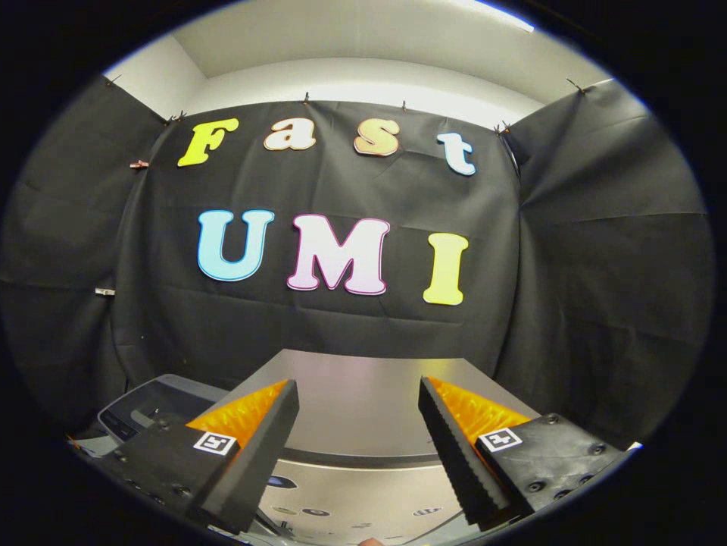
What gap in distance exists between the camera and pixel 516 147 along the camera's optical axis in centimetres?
84.8

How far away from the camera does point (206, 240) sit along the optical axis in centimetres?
82.6

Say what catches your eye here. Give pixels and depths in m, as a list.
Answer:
- small square black-and-white marker (215, 442): 0.057 m

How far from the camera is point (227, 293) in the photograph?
0.826 meters

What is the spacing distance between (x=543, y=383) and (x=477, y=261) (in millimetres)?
587

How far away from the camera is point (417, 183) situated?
90.7 centimetres

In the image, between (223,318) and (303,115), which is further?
(303,115)

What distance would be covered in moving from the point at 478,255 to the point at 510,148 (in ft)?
2.196

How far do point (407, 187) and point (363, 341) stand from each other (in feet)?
2.248

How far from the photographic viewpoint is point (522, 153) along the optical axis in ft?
2.690

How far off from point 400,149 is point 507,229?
574 mm

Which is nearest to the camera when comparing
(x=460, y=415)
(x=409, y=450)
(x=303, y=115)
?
(x=460, y=415)

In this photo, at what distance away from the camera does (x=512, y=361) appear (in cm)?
77.7

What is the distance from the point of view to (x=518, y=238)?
0.857 m

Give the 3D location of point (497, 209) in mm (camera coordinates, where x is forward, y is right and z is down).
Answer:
(874, 543, -299)

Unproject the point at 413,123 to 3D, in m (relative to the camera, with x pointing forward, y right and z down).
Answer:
(0.927, 0.228, -0.789)

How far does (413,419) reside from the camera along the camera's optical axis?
230mm
